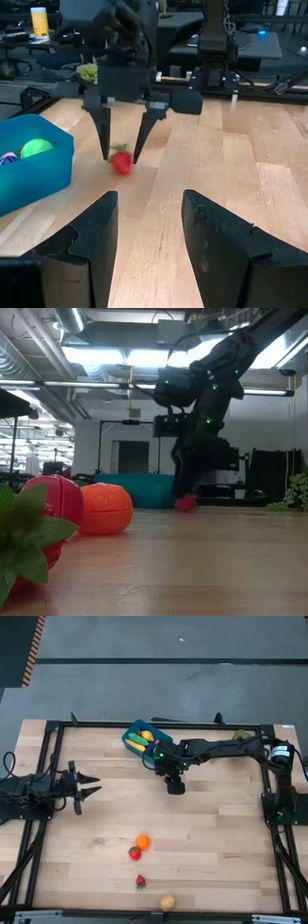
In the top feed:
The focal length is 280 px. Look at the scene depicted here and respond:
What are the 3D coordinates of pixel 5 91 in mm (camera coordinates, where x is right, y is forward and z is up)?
(-1832, 3230, 767)

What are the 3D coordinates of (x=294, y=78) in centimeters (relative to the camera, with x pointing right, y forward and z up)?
(31.2, 65.9, 17.0)

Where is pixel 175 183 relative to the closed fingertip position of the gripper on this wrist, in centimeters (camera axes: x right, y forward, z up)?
(3.1, 26.8, -1.9)

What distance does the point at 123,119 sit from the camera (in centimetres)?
56.4

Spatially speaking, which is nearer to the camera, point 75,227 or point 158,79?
point 75,227

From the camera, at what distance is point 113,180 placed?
373 mm

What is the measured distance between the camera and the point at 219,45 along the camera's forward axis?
0.629 metres

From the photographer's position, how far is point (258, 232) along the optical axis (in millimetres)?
75

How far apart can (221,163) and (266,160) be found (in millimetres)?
73

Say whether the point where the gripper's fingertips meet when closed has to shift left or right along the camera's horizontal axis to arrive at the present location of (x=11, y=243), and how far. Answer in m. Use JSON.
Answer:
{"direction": "left", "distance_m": 0.141}

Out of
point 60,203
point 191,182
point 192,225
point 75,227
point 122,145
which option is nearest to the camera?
point 75,227

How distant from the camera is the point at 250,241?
0.228ft

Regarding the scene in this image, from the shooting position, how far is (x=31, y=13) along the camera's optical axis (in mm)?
1999

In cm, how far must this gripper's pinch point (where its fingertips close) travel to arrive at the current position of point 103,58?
22.6

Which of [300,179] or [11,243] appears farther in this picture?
[300,179]

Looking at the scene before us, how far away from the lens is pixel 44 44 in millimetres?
1903

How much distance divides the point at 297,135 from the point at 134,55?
36.7 cm

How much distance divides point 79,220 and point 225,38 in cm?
62.8

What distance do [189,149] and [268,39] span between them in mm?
808

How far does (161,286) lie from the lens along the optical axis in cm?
23.8

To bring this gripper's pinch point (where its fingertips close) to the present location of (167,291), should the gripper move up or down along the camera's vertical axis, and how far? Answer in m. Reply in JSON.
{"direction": "down", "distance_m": 0.096}

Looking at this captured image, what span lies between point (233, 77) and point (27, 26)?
7.094 feet

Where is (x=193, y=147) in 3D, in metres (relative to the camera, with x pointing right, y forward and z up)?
(0.064, 0.471, 0.010)

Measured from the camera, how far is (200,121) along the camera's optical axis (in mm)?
568

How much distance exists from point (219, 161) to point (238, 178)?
1.86 inches

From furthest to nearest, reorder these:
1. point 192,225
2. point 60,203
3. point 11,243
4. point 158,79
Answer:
point 158,79 > point 60,203 > point 11,243 > point 192,225

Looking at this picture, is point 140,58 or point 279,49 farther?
point 279,49
